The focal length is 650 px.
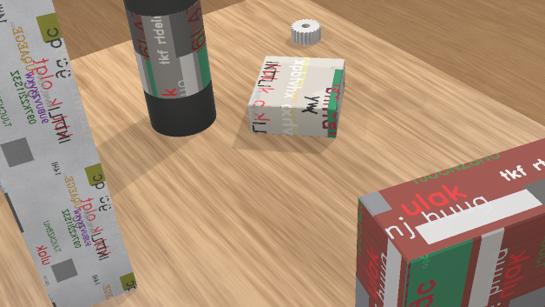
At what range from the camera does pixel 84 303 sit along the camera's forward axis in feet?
1.407

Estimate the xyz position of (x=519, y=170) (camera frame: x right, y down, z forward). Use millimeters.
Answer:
(101, 7, 262)

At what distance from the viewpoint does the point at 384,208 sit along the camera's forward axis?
0.818 feet

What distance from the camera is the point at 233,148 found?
560 mm

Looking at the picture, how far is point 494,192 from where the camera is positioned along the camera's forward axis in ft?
0.827

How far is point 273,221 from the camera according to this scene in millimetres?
485

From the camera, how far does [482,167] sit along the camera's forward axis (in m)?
0.265

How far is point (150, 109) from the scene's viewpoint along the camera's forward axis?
0.574 metres

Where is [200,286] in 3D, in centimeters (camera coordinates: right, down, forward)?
(-4.8, 9.0, 44.0)

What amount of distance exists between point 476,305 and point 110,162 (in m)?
0.372

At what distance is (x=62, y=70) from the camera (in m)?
0.337

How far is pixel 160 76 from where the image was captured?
1.776 ft

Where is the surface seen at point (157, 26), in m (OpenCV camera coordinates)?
(-0.089, -0.098, 0.513)

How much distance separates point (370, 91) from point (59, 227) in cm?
33.4
